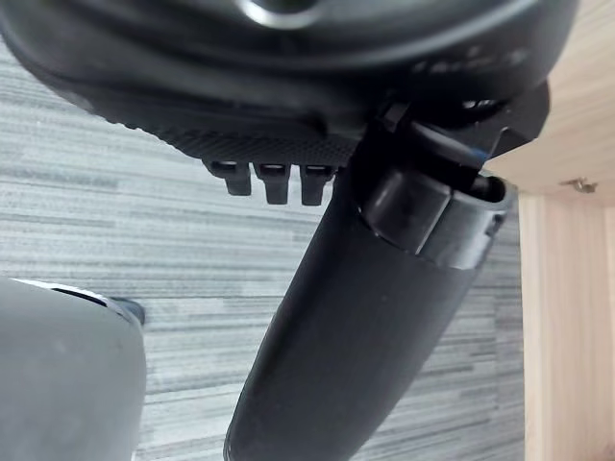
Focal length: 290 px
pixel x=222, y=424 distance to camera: 0.547 m.
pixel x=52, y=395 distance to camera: 0.118 m.
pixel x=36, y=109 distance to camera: 0.472 m.
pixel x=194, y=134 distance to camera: 0.067 m.
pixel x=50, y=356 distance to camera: 0.126 m.
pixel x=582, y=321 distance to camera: 0.901 m.
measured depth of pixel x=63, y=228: 0.476 m.
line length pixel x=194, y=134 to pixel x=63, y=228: 0.569 m.
